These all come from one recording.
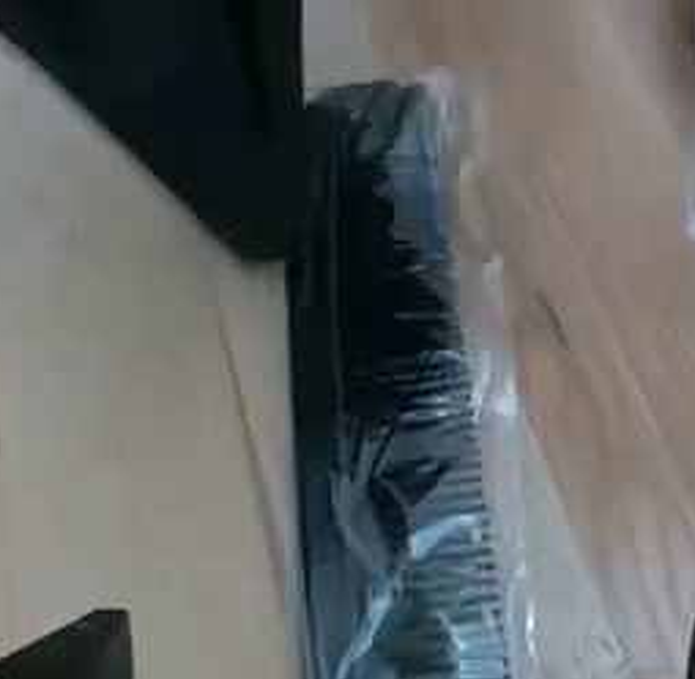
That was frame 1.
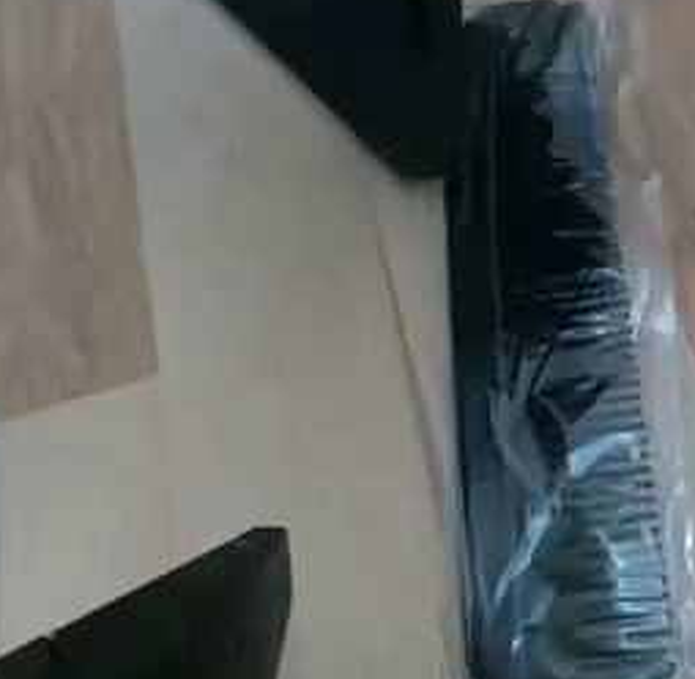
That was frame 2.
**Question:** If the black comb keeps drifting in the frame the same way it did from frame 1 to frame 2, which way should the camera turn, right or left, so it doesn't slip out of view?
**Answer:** Right

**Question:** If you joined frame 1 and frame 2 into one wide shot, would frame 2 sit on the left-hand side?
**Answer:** Yes

